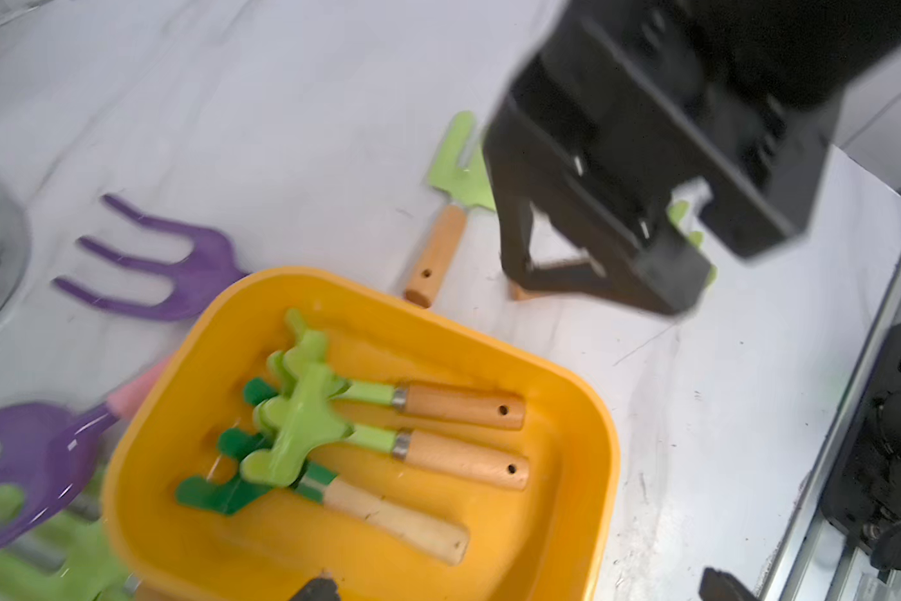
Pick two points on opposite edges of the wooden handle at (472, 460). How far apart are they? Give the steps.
Actual size ≈ 7.7 cm
Opposite edges: (407, 445), (529, 474)
Apparent size = √((529 − 407)² + (474 − 445)²) = 125 px
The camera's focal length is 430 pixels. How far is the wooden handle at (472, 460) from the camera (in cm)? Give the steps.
Distance = focal length × actual size ÷ apparent size = 430 × 7.7 ÷ 125 = 26.5 cm
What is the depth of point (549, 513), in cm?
28.9
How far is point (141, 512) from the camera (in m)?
0.22
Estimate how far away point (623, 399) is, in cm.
32.8
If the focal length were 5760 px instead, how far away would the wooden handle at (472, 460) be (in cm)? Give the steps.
Distance = focal length × actual size ÷ apparent size = 5760 × 7.7 ÷ 125 = 354.8 cm
